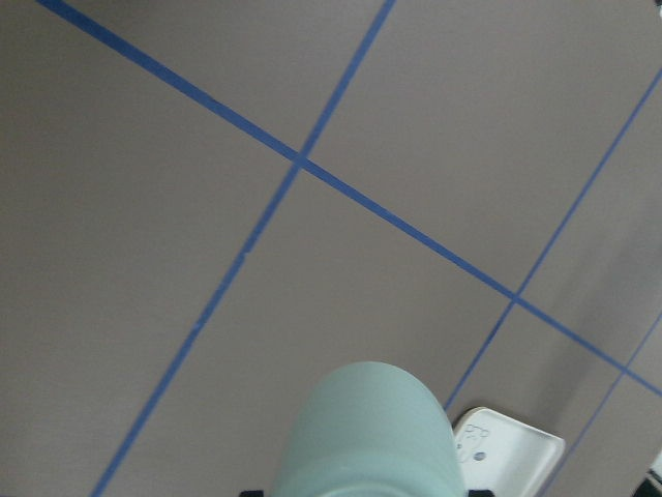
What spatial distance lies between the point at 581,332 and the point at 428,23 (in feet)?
1.724

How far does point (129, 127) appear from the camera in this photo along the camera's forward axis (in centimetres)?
37.3

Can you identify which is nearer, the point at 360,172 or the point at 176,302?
the point at 176,302

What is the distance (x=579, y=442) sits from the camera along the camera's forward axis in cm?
78.5

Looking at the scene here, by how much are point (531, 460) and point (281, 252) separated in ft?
1.822

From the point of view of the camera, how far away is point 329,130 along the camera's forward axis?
46.0 centimetres

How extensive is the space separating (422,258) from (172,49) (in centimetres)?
36.2

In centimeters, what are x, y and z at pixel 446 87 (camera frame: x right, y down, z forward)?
(12.4, -17.5, 51.6)

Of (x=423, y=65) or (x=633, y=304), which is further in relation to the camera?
(x=633, y=304)

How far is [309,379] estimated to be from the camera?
0.554 meters

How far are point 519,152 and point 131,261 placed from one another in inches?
18.75

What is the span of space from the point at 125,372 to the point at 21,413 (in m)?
0.086

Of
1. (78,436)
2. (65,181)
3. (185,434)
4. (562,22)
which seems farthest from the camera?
(562,22)

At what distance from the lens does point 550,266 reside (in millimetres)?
657

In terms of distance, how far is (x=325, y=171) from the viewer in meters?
0.472

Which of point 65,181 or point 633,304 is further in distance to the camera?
point 633,304

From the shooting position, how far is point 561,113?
0.624m

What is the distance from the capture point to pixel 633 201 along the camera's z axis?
70.1cm

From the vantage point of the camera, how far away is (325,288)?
0.525 metres

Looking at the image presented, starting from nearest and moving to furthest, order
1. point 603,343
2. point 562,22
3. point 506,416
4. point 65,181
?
point 65,181
point 562,22
point 506,416
point 603,343

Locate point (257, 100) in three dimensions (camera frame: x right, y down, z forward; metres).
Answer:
(-0.064, -0.130, 0.418)

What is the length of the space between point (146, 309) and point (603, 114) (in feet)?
2.121

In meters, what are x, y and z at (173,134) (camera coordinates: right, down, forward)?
(-0.128, -0.095, 0.390)
